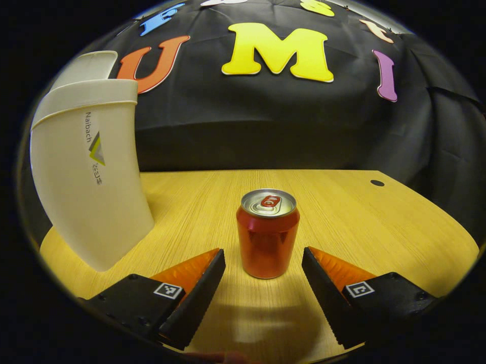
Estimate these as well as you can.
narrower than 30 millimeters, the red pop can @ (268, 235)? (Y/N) N
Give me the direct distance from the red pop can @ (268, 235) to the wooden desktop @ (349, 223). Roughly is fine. 23 centimeters
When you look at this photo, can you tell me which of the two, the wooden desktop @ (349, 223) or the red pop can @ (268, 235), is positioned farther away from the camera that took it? The wooden desktop
